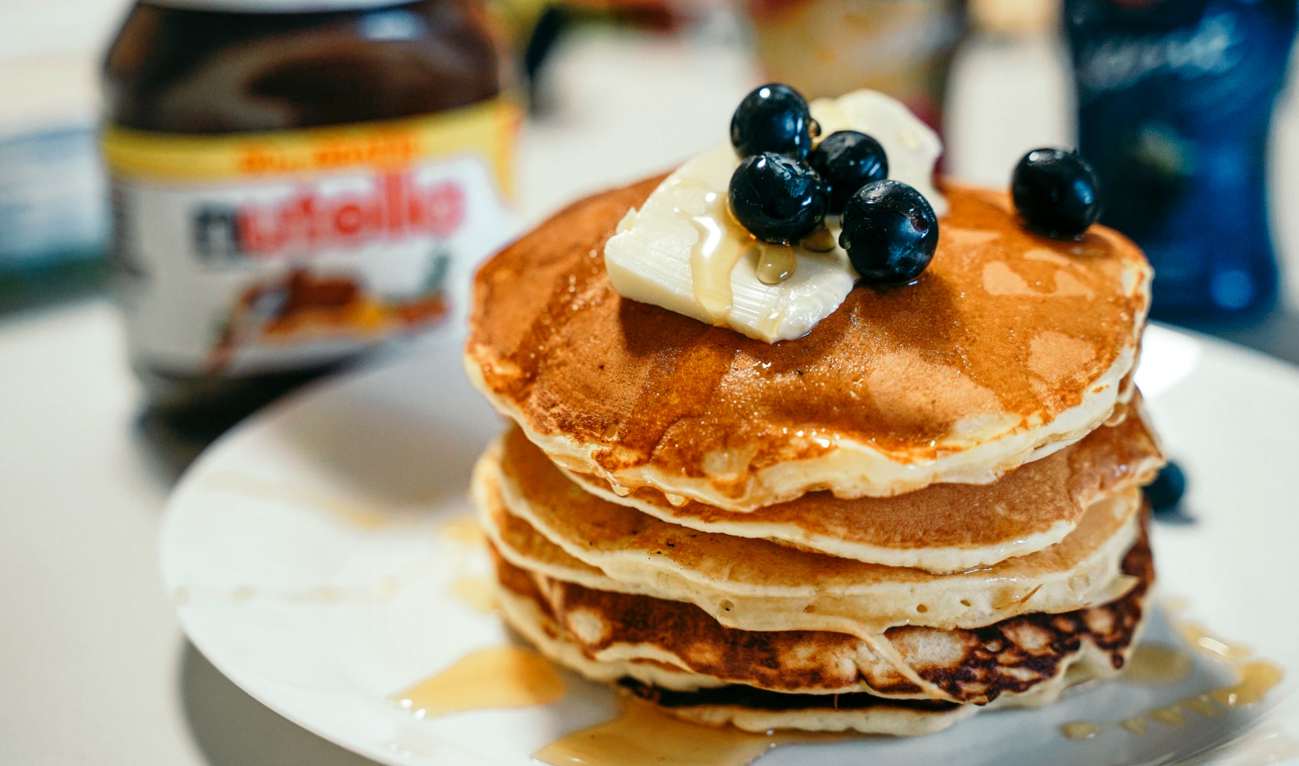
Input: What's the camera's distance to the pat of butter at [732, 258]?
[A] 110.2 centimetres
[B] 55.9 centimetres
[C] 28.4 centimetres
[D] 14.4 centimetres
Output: [C] 28.4 centimetres
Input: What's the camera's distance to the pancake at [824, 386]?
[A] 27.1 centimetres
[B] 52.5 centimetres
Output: [A] 27.1 centimetres
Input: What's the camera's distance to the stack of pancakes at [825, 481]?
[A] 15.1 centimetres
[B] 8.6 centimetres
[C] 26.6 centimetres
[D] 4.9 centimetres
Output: [C] 26.6 centimetres
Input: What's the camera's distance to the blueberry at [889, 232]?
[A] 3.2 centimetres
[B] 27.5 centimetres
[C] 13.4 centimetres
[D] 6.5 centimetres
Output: [B] 27.5 centimetres
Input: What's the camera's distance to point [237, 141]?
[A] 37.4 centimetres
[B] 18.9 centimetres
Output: [A] 37.4 centimetres
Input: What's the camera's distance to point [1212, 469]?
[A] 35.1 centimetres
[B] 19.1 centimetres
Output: [A] 35.1 centimetres
